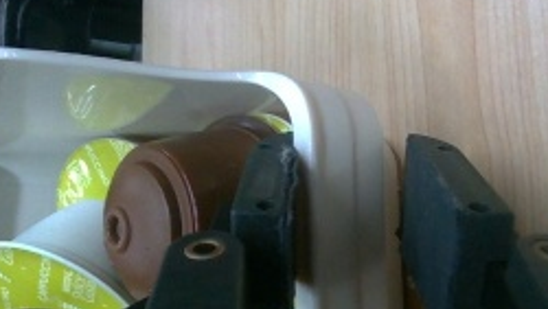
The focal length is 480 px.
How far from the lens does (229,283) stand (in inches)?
2.45

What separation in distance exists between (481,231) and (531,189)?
0.168 ft

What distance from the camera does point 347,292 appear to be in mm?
86

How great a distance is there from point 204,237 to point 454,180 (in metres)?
0.041

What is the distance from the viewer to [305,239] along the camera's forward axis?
0.084m

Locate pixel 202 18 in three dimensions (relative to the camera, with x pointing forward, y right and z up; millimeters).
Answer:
(357, -52, 100)

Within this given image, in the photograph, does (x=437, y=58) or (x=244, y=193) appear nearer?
(x=244, y=193)

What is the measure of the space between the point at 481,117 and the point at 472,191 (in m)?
0.056

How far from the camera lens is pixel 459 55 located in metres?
0.130

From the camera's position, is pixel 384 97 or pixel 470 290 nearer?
pixel 470 290

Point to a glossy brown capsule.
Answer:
[174, 204]

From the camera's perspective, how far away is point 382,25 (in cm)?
16.2

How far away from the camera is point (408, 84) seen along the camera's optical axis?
0.491 ft

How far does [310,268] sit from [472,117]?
0.230ft

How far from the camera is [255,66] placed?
265mm

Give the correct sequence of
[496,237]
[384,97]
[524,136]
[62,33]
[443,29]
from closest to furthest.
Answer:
[496,237] → [524,136] → [443,29] → [384,97] → [62,33]

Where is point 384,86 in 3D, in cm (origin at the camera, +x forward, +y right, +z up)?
(16.0, 3.8, 2.3)

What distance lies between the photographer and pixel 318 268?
8.3cm
